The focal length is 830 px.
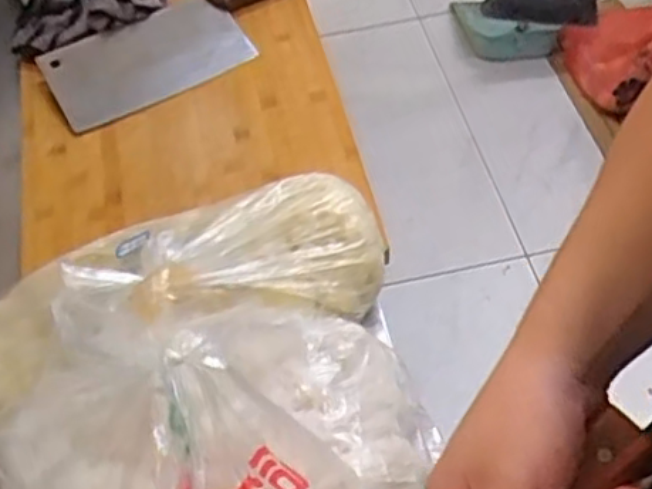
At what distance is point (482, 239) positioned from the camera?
1.820 metres

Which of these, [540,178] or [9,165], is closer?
[9,165]

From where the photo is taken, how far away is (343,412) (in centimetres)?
55.6

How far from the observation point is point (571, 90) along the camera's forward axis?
2040 millimetres

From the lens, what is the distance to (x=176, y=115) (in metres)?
0.748

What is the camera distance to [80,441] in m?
0.507

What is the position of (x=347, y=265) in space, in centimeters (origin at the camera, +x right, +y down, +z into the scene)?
(1.6, 1.5, 61.3)

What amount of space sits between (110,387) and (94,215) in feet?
0.896

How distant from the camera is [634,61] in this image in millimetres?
1770

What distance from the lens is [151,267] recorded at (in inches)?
21.90

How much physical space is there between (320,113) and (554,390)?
46.5 centimetres

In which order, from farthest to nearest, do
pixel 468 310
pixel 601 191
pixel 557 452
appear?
pixel 468 310, pixel 601 191, pixel 557 452

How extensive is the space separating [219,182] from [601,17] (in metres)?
1.521

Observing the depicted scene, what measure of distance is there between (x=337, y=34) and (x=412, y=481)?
1763 millimetres

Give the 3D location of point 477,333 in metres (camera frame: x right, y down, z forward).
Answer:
(0.279, 0.163, 1.524)

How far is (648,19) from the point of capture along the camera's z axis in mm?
1929

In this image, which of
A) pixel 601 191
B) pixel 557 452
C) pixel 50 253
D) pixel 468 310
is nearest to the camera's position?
pixel 557 452

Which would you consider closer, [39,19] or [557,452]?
[557,452]

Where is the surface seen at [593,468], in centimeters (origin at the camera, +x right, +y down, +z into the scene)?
(12.0, 10.1, 37.2)

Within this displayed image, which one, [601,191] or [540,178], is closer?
[601,191]

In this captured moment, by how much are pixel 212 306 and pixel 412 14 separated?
180.6 cm

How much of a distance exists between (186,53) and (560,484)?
1.924 ft

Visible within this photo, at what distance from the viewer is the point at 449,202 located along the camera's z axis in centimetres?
180.7
